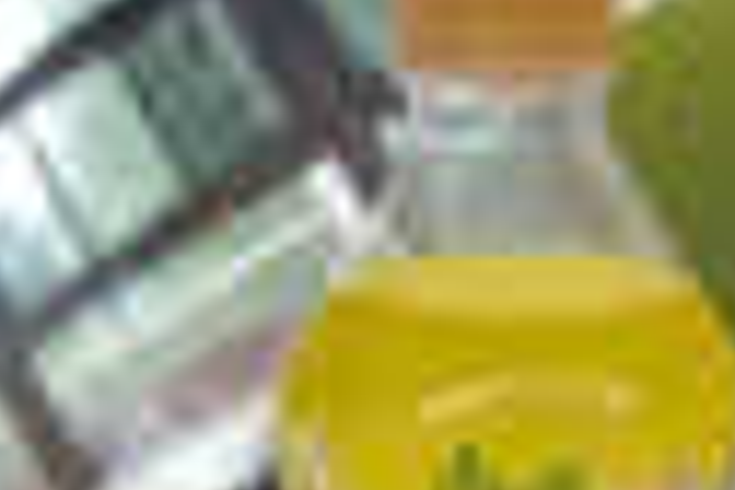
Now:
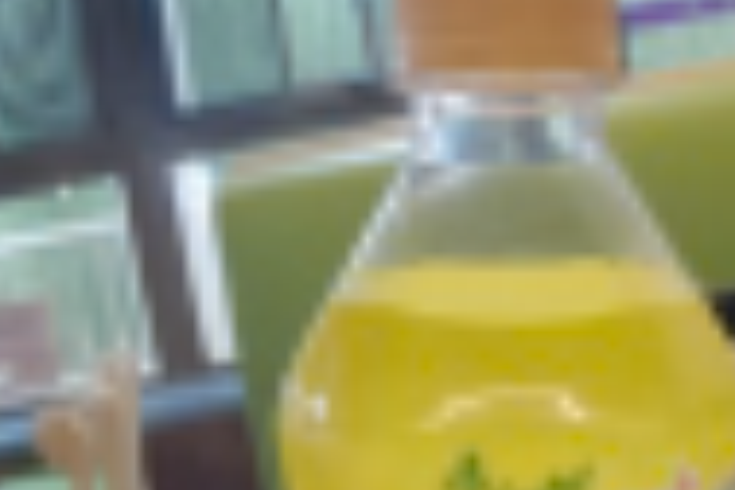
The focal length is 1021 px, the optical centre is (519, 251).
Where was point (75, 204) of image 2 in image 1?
[302, 195]
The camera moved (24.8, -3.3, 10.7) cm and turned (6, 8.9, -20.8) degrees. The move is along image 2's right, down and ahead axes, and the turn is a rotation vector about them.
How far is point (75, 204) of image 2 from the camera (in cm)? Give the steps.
In image 1: (302, 195)
Lens distortion: too large to triangulate
Depth by eye ≈ 284.6 cm
